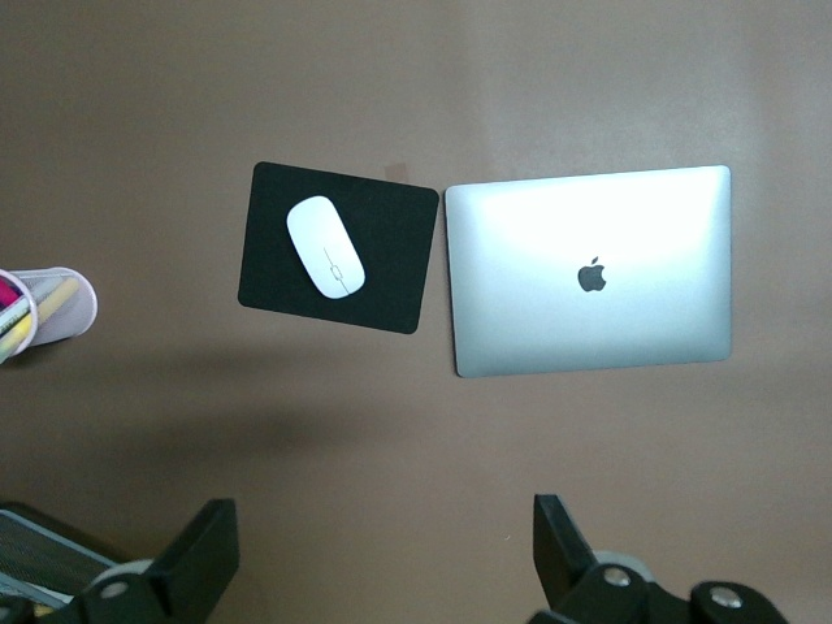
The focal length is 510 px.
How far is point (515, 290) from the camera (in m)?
0.55
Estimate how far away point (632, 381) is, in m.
0.57
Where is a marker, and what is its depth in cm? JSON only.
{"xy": [68, 289], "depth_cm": 53.8}
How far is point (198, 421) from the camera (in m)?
0.59
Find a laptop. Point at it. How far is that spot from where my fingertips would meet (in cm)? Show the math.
Where the fingertips would meet: at (388, 508), depth ≈ 16.4 cm
Laptop: at (585, 272), depth ≈ 54.8 cm
Forward = object depth − fingertip depth = 54.8 − 16.4 = 38.4 cm
Right of the fingertips ≈ 19.1 cm
Down from the fingertips ≈ -11.2 cm
Total distance = √(forward² + right² + down²) = √(38.4² + 19.1² + (-11.2)²) = 44.3 cm
